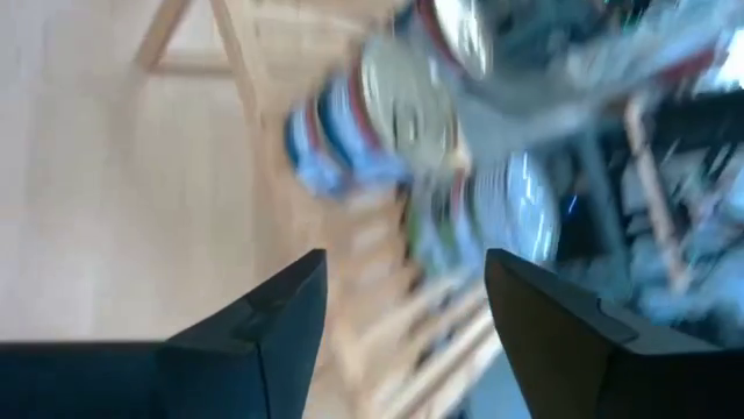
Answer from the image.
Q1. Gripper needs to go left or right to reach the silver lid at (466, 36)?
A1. Right.

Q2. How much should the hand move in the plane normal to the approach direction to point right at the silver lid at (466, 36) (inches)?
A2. Right: 2.6 in and up: 3.1 in.

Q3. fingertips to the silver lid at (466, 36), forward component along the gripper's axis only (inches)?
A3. 9.5 in.

